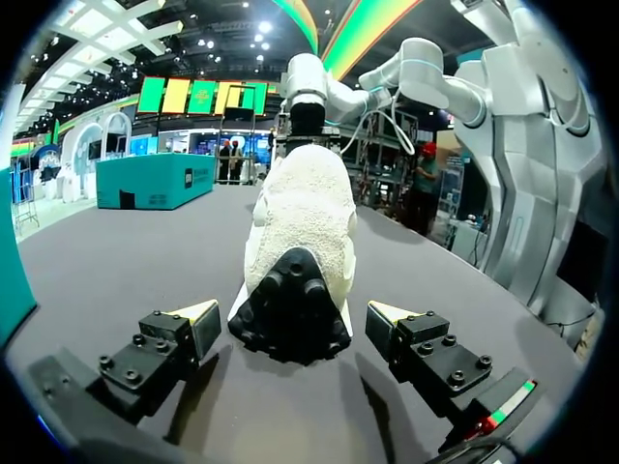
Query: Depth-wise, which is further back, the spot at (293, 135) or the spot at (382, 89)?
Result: Probably the spot at (382, 89).
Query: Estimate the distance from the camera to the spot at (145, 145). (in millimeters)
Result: 3865 mm or so.
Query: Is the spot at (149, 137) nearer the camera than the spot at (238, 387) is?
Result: No.
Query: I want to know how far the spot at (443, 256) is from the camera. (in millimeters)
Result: It's 329 mm away.
